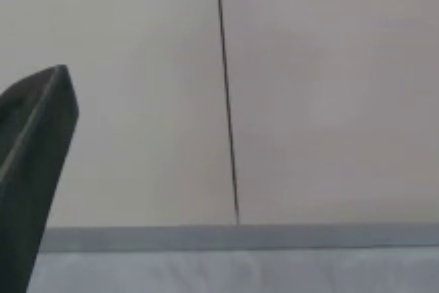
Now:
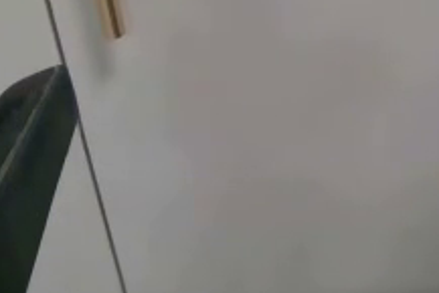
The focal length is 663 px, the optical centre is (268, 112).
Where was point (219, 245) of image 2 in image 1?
[297, 46]
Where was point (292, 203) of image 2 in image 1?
[350, 9]
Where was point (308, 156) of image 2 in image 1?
out of view
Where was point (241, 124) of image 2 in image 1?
out of view
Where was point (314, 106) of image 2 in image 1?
out of view
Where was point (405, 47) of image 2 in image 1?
out of view
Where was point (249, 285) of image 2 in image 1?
[315, 84]
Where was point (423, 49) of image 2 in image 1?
out of view
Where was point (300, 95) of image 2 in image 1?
out of view
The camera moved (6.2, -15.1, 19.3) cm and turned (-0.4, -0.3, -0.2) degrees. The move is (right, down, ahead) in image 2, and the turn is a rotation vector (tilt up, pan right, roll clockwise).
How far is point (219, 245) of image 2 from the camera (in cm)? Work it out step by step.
Match in image 1: (297, 46)
Lens distortion: small
Corrected for the turn = (297, 46) rotated by (0.4, 0.3, 0.2) degrees = (301, 41)
Shift in y = 41 − 245 = -204 px
Pixels from centre = 41 − 112 = -71 px
Depth = (focal length × move down − pixels from centre × move ahead) ÷ shift = (663 × (-15.1) − (-71) × 19.3) ÷ (-204) = (-10011.3 − (-1370.3)) ÷ (-204) = -8641 ÷ (-204) = 42.4 cm
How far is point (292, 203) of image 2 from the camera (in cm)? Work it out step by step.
Match in image 1: (350, 9)
Lens distortion: small
Corrected for the turn = (350, 9) rotated by (0.4, 0.3, 0.2) degrees = (354, 4)
Shift in y = 4 − 203 = -199 px
Pixels from centre = 4 − 112 = -108 px
Depth = (focal length × move down − pixels from centre × move ahead) ÷ shift = (663 × (-15.1) − (-108) × 19.3) ÷ (-199) = (-10011.3 − (-2084.4)) ÷ (-199) = -7926.9 ÷ (-199) = 39.8 cm
